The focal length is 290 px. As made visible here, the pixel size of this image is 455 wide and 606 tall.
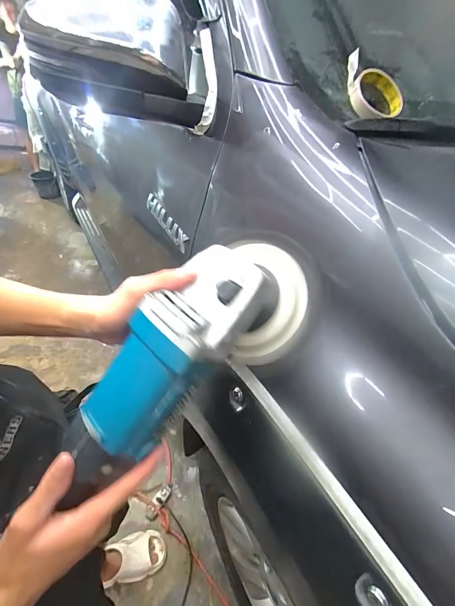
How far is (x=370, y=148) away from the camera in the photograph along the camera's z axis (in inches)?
15.66

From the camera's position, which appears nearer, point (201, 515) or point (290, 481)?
point (290, 481)

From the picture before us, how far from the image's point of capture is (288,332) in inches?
12.86

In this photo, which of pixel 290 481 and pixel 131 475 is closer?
pixel 131 475

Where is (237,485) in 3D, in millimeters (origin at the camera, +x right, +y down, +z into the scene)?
(14, 253, 402)

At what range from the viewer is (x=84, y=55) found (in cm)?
43.0

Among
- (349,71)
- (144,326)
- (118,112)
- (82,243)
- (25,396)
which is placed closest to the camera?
(144,326)

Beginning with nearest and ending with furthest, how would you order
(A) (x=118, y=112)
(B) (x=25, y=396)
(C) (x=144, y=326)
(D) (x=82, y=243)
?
(C) (x=144, y=326)
(B) (x=25, y=396)
(A) (x=118, y=112)
(D) (x=82, y=243)

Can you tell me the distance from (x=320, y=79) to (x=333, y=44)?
9.2 centimetres

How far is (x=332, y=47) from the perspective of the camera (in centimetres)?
47.7

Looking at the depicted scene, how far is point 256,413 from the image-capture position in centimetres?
37.1

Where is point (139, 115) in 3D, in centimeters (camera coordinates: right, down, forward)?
(-15.3, -32.6, 50.4)

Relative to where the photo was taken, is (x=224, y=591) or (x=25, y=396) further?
(x=224, y=591)

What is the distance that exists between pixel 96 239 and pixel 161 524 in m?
1.413

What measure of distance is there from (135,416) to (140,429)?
13mm

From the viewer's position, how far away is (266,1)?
50.6cm

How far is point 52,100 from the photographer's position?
5.832 feet

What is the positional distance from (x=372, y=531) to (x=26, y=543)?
297 millimetres

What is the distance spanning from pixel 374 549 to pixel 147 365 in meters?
0.258

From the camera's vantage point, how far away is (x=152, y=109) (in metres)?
0.479

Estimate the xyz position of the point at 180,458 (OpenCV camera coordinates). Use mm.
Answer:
(-194, 646, 1209)

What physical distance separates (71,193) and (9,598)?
215.1cm

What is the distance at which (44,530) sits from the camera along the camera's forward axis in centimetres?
24.8
